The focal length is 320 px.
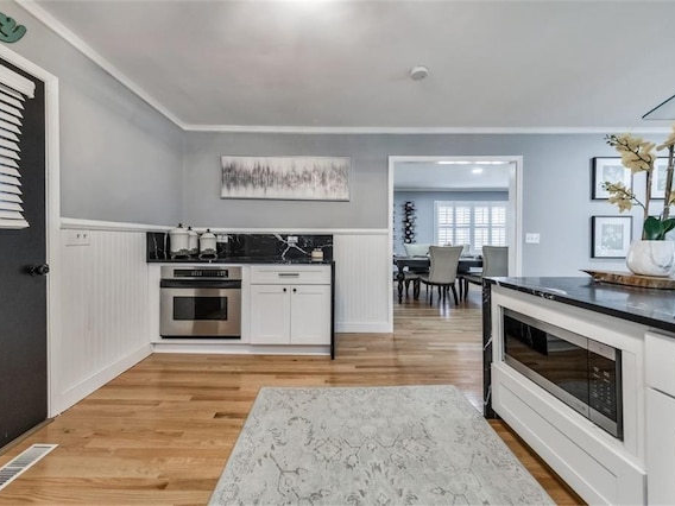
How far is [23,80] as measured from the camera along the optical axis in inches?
63.2

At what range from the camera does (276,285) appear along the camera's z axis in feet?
9.44

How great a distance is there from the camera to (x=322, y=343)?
288 centimetres

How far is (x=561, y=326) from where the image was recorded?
132cm

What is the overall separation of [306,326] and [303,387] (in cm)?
71

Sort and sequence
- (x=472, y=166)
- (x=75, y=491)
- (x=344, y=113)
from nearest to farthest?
(x=75, y=491)
(x=344, y=113)
(x=472, y=166)

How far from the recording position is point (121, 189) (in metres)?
2.45

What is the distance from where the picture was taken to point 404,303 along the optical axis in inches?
210

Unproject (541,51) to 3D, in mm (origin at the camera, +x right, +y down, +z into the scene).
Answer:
(1345, -1332, 2140)

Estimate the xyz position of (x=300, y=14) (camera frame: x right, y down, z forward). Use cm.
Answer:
(-21, -131, 175)

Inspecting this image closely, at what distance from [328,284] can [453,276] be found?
2905 millimetres

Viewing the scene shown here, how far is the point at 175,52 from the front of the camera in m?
2.11

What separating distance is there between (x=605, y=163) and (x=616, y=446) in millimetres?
3736

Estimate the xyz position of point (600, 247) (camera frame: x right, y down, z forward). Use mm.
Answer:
(2992, -63, 3703)

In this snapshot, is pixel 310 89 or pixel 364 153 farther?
pixel 364 153

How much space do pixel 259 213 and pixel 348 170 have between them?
1.12m

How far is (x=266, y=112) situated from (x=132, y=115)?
1155 millimetres

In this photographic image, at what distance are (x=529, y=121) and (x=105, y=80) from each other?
12.7ft

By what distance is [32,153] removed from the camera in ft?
5.52

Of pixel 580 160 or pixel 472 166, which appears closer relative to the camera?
pixel 580 160

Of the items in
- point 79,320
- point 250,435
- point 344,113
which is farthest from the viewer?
point 344,113

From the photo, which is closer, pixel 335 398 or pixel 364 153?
pixel 335 398

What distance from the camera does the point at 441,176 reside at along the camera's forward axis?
7034 mm
